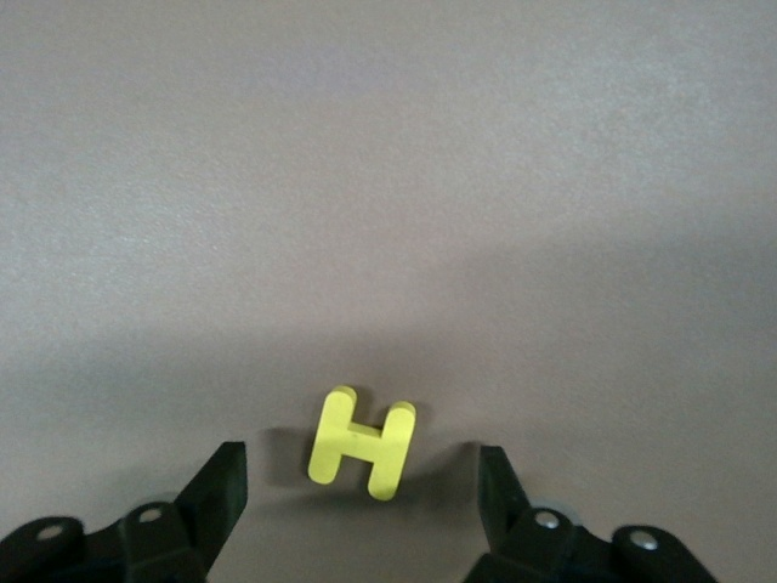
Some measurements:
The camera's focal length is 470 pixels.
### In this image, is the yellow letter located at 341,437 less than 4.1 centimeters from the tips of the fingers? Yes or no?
Yes.

